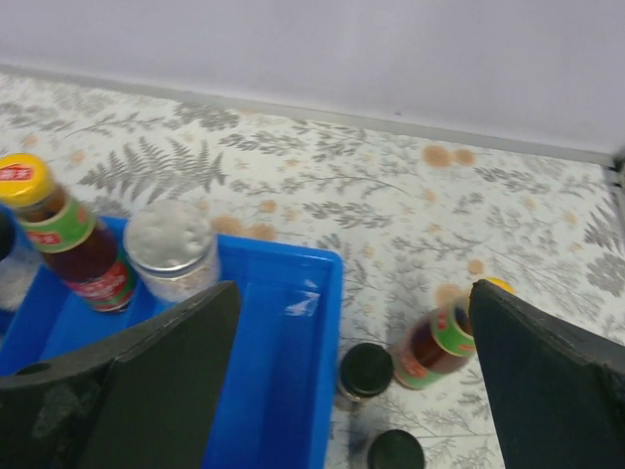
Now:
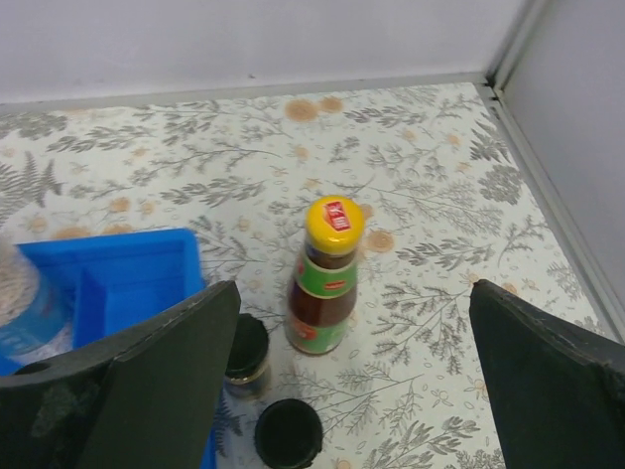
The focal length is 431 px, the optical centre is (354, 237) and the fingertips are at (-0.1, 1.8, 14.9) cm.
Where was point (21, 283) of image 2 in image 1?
[212, 270]
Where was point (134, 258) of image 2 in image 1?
[285, 265]
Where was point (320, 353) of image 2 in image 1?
[414, 388]
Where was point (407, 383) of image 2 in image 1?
[483, 437]
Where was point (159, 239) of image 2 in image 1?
[313, 257]
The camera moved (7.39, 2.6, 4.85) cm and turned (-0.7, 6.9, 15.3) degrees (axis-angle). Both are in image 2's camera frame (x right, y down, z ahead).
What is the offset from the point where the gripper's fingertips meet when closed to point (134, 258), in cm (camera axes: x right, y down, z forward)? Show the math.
Same point in image 1: (285, 265)
Lens distortion: small
Corrected for the turn = (285, 265) rotated by (0.7, -6.9, -15.3) degrees = (241, 285)
Shift in x = 241 − 134 = 107 px
Pixels from centre = 241 − 354 = -113 px
Depth = (focal length × move right − pixels from centre × move ahead) / shift = (431 × 7.39 − (-113) × 4.85) / 107 = (3185.09 − (-548.05)) / 107 = 3733.14 / 107 = 34.9 cm
Right of the camera ≈ -17.9 cm
Down from the camera ≈ 1.8 cm
From the fingertips = (right, down, depth) − fingertips = (-17.9, 1.8, 34.9) − (-0.1, 1.8, 14.9) = (-17.8, 0.0, 20.0) cm
Between the fingers? no
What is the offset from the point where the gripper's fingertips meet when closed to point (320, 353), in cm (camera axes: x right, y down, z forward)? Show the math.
Same point in image 1: (414, 388)
Lens distortion: small
Corrected for the turn = (414, 388) rotated by (0.7, -6.9, -15.3) degrees = (398, 366)
Shift in x = 398 − 320 = 78 px
Pixels from centre = 398 − 354 = 44 px
Depth = (focal length × move right − pixels from centre × move ahead) / shift = (431 × 7.39 − 44 × 4.85) / 78 = (3185.09 − 213.4) / 78 = 2971.69 / 78 = 38.1 cm
Right of the camera = (x − centre x) × depth / focal length = (320 − 354) × 38.1 / 431 = -3.0 cm
Down from the camera = (y − centre y) × depth / focal length = (353 − 237) × 38.1 / 431 = 10.3 cm
From the fingertips = (right, down, depth) − fingertips = (-3.0, 10.3, 38.1) − (-0.1, 1.8, 14.9) = (-2.9, 8.5, 23.2) cm
Between the fingers? no
